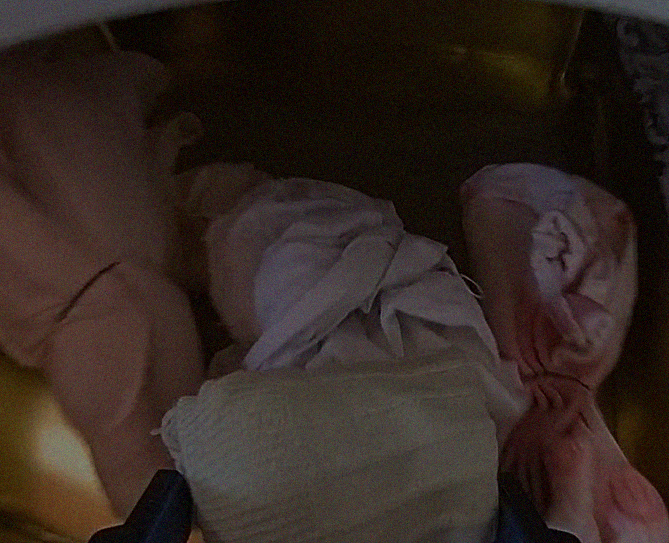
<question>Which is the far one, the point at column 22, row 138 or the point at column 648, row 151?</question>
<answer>The point at column 648, row 151.</answer>
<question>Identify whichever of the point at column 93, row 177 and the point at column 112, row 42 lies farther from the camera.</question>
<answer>The point at column 112, row 42.</answer>
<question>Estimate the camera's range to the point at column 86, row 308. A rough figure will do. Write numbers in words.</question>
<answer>Fifteen centimetres.</answer>
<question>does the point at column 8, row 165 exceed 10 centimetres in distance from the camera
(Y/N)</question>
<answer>Y.</answer>
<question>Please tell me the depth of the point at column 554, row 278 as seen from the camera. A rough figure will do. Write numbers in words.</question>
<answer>Fifteen centimetres.</answer>
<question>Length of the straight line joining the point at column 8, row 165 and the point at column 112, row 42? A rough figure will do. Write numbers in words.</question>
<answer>Sixteen centimetres.</answer>
